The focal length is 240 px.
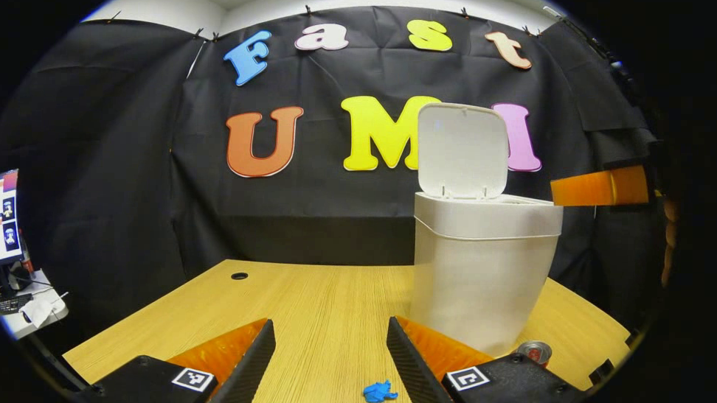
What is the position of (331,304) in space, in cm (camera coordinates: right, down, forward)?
(-5.3, 24.2, 44.3)

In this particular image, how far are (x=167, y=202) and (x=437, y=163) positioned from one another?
88.0 centimetres

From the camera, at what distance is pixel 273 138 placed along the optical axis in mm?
720

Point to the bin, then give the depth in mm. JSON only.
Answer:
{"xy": [482, 272], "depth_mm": 221}

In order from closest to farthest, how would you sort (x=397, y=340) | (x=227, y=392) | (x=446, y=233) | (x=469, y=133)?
(x=227, y=392) → (x=397, y=340) → (x=446, y=233) → (x=469, y=133)

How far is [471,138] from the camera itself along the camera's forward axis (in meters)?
0.38

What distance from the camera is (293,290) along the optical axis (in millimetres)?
499

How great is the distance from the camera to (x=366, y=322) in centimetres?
37.9

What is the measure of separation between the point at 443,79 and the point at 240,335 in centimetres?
94.5

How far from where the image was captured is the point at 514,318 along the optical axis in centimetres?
22.3

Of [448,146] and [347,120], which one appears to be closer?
[448,146]

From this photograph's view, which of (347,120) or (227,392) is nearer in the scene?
(227,392)

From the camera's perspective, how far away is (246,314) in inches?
14.58

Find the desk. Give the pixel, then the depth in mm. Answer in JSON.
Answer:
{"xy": [309, 301], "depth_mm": 452}

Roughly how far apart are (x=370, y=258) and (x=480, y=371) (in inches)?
26.01

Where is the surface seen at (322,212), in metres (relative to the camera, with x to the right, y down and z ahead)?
(-0.108, 0.037, 0.709)

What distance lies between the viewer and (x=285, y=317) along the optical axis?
1.249 feet

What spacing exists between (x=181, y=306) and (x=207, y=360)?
45.2cm

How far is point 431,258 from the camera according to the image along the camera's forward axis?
0.25m
